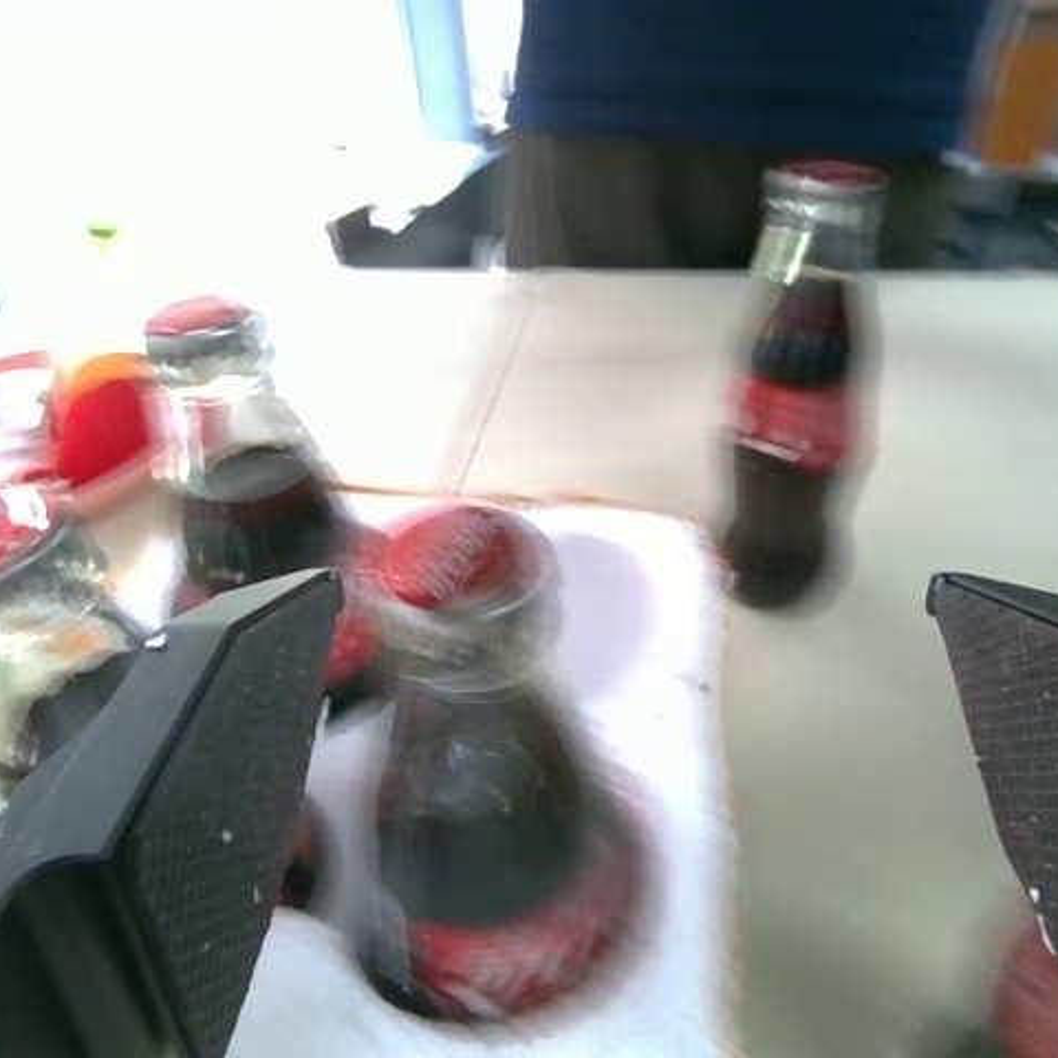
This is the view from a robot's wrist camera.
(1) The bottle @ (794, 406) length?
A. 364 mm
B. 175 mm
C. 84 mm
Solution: B
